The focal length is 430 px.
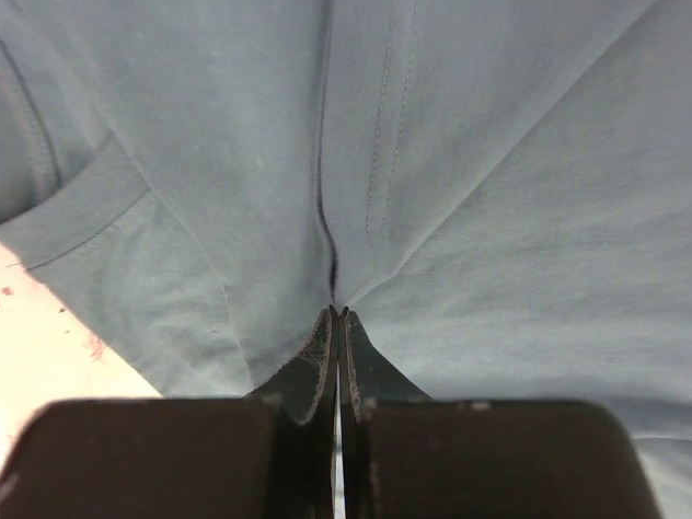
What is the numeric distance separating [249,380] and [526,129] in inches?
5.87

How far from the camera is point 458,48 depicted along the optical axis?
0.13 m

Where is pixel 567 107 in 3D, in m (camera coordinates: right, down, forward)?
(0.068, -0.046, 0.130)

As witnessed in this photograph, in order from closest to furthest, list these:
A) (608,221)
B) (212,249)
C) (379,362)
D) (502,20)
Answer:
(379,362)
(502,20)
(608,221)
(212,249)

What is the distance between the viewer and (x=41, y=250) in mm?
168

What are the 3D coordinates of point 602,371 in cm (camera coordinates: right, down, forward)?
(10.3, 4.5, 17.0)

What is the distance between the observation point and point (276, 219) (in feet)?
0.52

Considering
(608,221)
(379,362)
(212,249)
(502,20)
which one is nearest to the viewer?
(379,362)

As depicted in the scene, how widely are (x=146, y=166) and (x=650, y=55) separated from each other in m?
0.17

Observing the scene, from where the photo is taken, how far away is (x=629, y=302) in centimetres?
15.5

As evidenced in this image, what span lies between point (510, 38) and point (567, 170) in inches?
1.77

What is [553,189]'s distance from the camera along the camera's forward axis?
14.1cm

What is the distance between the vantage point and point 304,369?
93 millimetres

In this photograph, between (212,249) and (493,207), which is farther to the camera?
(212,249)

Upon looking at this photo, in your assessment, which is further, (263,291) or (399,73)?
(263,291)

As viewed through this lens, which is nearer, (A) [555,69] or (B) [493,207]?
(A) [555,69]

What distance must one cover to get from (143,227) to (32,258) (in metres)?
0.05

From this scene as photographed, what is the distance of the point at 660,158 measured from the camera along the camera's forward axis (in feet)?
0.43

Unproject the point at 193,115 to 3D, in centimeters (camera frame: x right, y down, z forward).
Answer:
(-5.2, -4.9, 14.6)

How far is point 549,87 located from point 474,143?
2.6cm

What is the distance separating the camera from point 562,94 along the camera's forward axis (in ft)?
0.42

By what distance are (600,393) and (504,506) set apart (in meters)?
0.18

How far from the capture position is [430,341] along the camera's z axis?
17.2 cm
